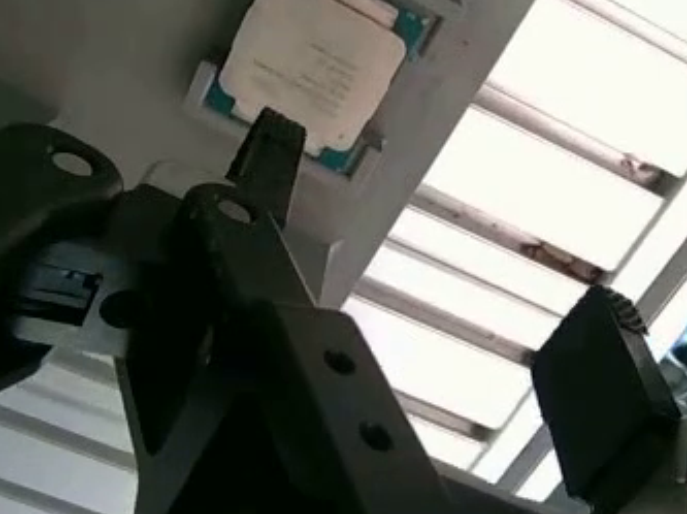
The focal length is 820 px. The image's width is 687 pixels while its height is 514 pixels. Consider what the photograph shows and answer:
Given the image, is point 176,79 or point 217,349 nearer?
point 217,349

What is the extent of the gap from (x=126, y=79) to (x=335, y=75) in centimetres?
6.6

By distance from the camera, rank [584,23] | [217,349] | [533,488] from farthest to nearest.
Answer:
[533,488], [584,23], [217,349]

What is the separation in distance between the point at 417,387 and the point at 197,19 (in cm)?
15.3

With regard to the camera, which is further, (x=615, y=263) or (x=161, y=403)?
(x=615, y=263)

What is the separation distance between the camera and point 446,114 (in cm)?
24.8

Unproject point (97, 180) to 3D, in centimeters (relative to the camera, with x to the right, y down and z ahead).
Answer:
(-3.1, -1.0, 10.7)

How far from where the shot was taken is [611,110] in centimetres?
25.0

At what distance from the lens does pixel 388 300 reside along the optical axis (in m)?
0.291

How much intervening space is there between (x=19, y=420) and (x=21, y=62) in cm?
15.1

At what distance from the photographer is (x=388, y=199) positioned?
26.3 centimetres

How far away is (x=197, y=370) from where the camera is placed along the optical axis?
0.102 meters

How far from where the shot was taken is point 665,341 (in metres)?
0.288

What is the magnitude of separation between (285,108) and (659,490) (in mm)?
159

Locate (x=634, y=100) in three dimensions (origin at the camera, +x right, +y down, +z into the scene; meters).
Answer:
(0.090, -0.048, 0.248)

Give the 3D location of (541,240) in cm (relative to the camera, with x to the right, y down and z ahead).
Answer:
(6.7, -0.6, 27.5)

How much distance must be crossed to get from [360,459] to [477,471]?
26.7cm

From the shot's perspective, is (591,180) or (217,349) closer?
(217,349)

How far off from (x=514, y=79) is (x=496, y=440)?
145 mm

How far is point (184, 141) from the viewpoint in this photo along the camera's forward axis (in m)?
0.259

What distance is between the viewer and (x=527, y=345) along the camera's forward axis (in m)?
0.296

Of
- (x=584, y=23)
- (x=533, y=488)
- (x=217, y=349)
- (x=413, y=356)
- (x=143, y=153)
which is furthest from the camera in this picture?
(x=533, y=488)

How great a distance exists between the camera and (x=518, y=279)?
283 millimetres
